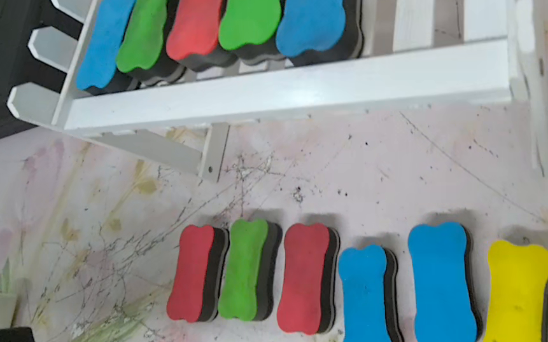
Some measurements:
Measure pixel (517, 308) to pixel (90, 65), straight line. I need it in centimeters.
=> Roughly 29.5 cm
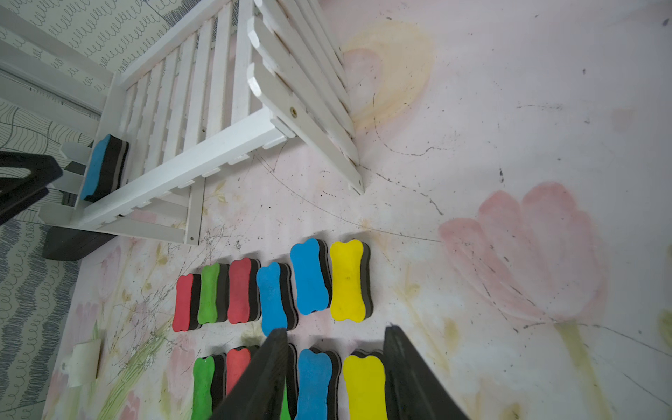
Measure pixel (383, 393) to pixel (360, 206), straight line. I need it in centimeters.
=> Roughly 16.0 cm
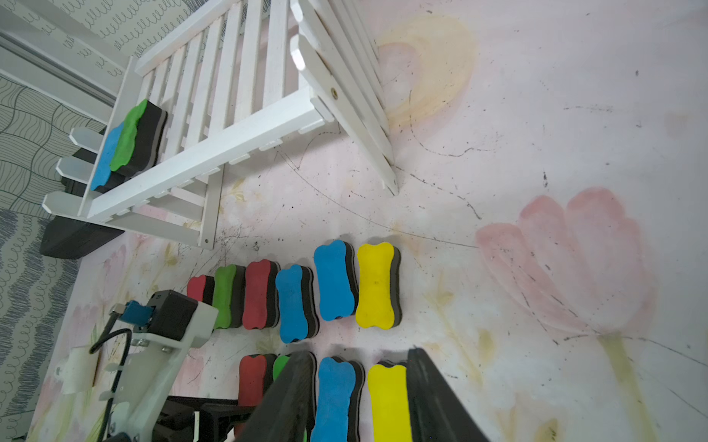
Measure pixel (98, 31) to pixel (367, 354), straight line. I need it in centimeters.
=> Roughly 82.1 cm
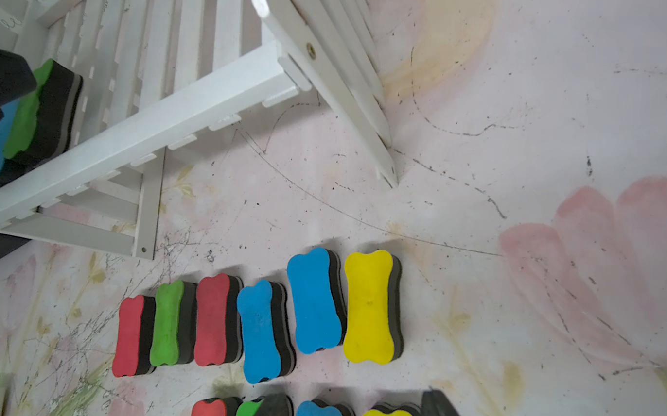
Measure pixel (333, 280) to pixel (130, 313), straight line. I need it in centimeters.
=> Roughly 22.9 cm
